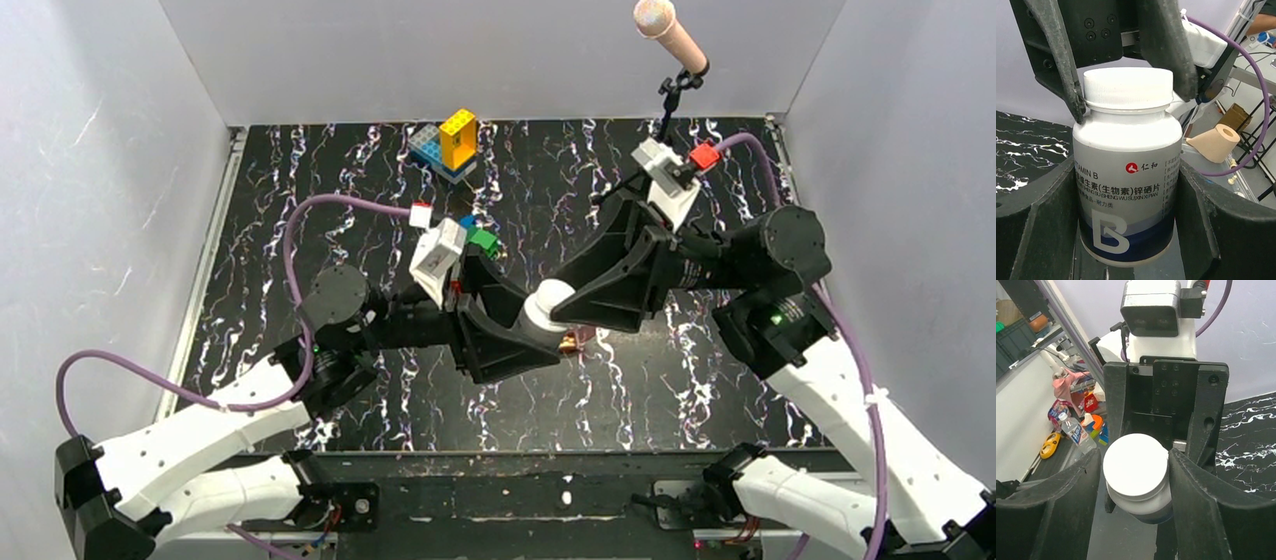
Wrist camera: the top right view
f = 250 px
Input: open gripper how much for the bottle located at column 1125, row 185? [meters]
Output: 0.047 m
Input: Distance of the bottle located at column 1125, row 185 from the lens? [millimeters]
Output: 99 mm
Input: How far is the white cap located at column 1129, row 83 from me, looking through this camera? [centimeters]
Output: 9.2 cm
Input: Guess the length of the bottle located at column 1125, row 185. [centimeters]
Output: 8.9 cm
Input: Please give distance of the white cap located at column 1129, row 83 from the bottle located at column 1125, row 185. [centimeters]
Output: 4.0 cm
